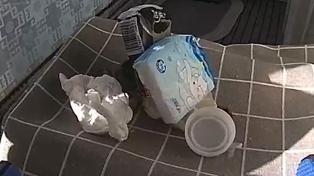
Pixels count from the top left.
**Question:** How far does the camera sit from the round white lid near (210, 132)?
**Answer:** The round white lid near (210, 132) sits about 10 in away.

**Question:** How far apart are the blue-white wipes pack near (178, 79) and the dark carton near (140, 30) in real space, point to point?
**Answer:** Approximately 2 in.

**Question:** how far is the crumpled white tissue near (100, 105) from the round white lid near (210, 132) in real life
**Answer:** Looks like 3 in.

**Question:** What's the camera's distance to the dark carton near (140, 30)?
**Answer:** Around 11 in.

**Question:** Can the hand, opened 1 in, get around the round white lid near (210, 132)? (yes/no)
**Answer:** no

